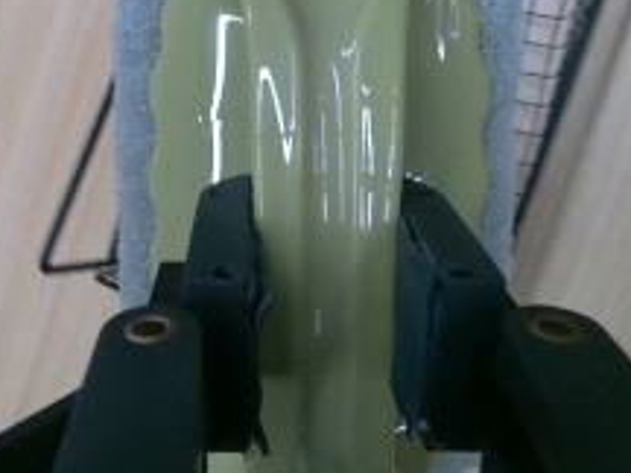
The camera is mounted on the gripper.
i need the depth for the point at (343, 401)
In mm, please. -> approx. 92 mm
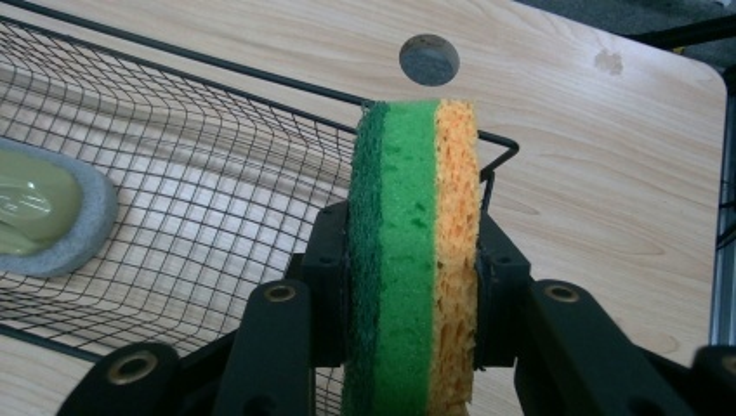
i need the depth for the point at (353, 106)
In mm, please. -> approx. 290 mm
